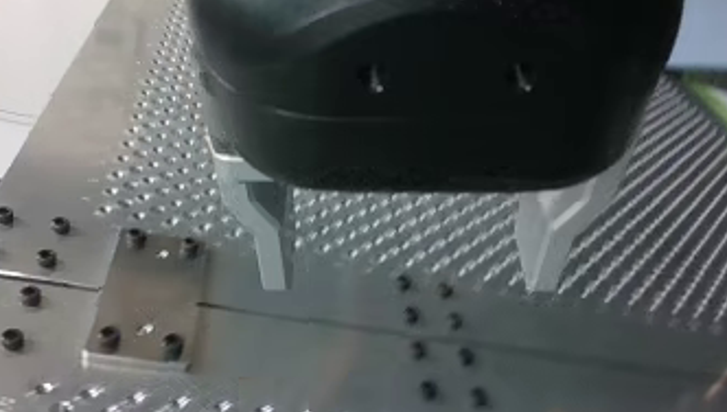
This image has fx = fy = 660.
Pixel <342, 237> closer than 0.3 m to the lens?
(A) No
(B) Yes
A
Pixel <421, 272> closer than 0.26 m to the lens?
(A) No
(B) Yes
A
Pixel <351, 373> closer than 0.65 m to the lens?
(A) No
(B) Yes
B
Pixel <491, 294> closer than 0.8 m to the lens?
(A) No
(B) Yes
B
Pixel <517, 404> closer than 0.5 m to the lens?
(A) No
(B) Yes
B
